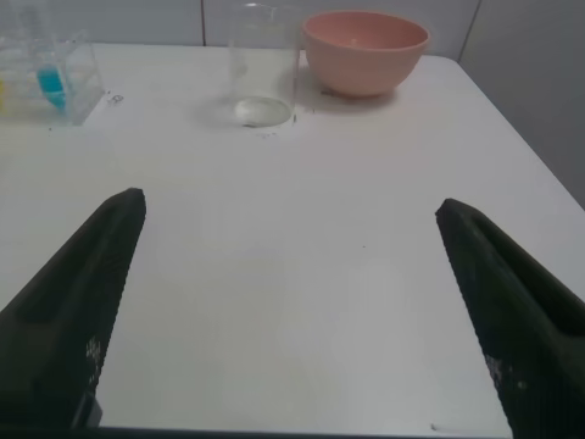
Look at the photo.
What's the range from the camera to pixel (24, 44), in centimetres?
It's roughly 37.7 centimetres from the lens.
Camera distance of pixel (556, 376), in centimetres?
7.7 centimetres from the camera.
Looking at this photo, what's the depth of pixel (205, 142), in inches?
16.0 inches or so.
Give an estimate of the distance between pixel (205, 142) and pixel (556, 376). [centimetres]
roughly 37.3 centimetres
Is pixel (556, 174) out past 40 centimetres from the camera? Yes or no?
yes
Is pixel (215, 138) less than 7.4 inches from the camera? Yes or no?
no
